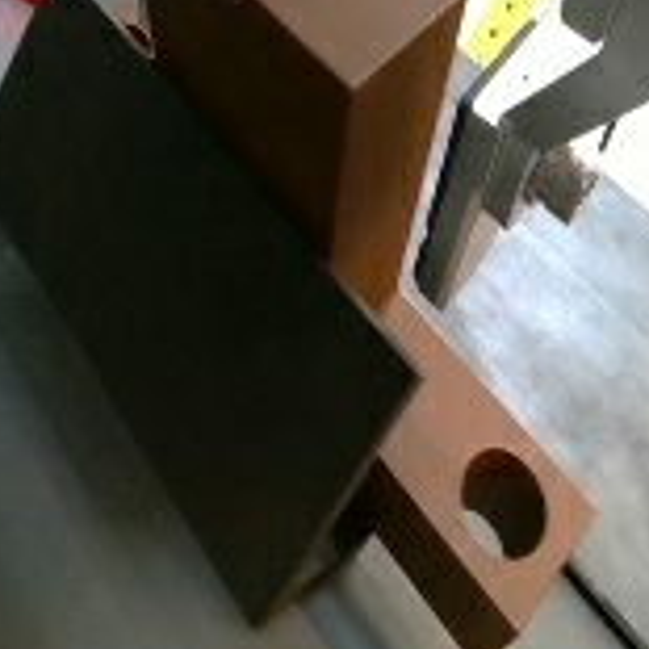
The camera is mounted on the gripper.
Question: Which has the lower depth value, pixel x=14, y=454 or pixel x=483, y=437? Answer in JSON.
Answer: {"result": "pixel x=14, y=454"}

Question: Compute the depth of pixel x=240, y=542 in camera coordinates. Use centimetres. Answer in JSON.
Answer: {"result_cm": 13.0}

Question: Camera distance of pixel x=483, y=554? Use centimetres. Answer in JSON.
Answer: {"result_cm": 14.9}

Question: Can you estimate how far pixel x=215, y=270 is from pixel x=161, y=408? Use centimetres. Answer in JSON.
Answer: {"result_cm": 2.5}

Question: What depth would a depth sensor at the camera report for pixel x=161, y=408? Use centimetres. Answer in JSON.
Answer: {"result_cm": 13.8}

